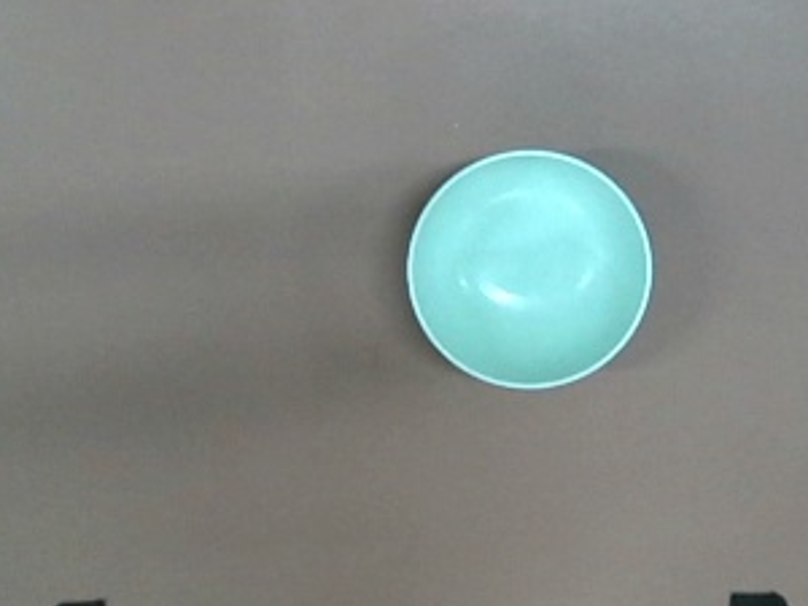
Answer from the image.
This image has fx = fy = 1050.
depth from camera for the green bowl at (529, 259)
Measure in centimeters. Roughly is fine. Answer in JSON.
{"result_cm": 61}
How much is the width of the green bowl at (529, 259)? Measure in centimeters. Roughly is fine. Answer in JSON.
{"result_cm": 14}
